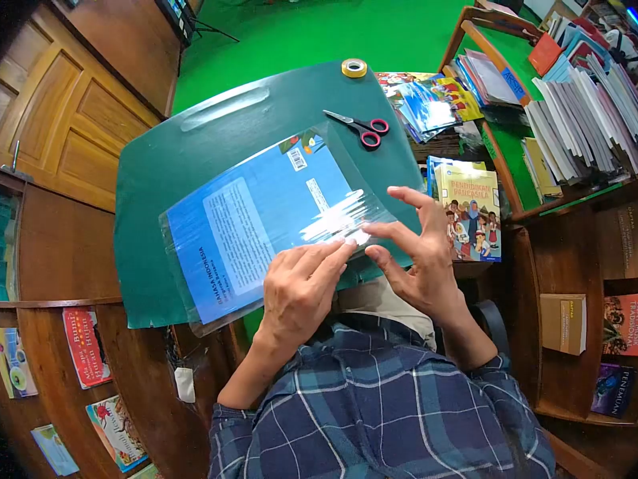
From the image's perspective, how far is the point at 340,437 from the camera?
0.162 meters

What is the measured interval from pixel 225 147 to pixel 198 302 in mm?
261

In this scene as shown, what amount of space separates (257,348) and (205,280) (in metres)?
0.149

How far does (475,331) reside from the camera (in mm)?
255

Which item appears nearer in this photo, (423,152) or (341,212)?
(341,212)

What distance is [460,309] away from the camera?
243 millimetres

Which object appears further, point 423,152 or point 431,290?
point 423,152

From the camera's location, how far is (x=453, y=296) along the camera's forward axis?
23.5 centimetres

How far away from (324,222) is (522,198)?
744 millimetres

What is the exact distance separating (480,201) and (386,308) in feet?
1.530

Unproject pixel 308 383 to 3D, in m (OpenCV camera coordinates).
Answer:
(-0.012, 0.155, 0.233)

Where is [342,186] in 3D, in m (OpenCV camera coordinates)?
(0.033, -0.078, 0.352)

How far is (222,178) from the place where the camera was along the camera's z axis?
371mm

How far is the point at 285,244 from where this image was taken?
1.148 feet

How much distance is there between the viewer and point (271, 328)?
253 mm

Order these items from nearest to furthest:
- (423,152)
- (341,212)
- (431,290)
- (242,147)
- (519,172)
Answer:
(431,290), (341,212), (242,147), (519,172), (423,152)

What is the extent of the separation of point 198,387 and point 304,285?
77.8 centimetres

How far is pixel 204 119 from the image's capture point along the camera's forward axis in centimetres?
41.4

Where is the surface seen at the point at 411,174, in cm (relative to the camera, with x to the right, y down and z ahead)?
(14.3, -10.2, 35.4)

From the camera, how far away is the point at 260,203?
361 mm

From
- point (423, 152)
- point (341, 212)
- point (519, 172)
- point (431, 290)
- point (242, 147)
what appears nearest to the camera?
point (431, 290)

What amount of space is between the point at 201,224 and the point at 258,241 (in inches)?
4.13
